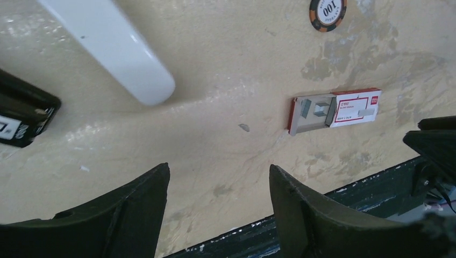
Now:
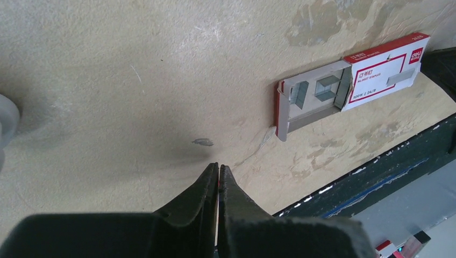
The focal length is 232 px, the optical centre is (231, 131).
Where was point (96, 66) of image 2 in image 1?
[209, 64]
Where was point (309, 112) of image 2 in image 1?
[309, 125]
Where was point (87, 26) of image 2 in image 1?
[213, 44]
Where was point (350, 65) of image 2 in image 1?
[336, 96]
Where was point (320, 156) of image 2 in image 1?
[314, 165]
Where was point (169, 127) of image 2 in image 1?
[229, 110]
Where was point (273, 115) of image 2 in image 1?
[288, 121]
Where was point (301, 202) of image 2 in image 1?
hidden
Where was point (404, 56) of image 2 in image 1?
[367, 98]
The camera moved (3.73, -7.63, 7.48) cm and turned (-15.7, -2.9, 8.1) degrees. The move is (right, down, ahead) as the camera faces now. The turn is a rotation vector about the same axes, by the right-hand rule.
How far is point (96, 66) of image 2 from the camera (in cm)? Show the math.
Same point in image 1: (209, 64)
Lens distortion: small
Corrected for the turn = (209, 64) rotated by (15.7, 2.9, -8.1) degrees = (204, -8)
Parallax in x = 204 − 96 = 108 px
Pixels from centre = 204 − 231 = -27 px
Depth = (focal length × move right − pixels from centre × move ahead) / parallax = (232 × 3.73 − (-27) × 7.48) / 108 = (865.36 − (-201.96)) / 108 = 1067.32 / 108 = 9.9 cm
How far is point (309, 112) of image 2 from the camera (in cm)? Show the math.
Same point in image 1: (309, 125)
Lens distortion: small
Corrected for the turn = (309, 125) rotated by (15.7, 2.9, -8.1) degrees = (320, 46)
Parallax in y = 46 − 112 = -66 px
Pixels from centre = 46 − 131 = -85 px
Depth = (focal length × move down − pixels from centre × move ahead) / parallax = (232 × (-7.63) − (-85) × 7.48) / (-66) = (-1770.16 − (-635.8)) / (-66) = -1134.36 / (-66) = 17.2 cm
